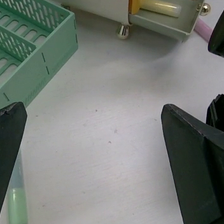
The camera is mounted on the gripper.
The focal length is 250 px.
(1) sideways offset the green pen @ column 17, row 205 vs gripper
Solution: About 4.0 inches to the left, I think.
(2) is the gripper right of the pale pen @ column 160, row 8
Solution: No
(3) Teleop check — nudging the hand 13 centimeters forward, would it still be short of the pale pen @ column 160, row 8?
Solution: Yes
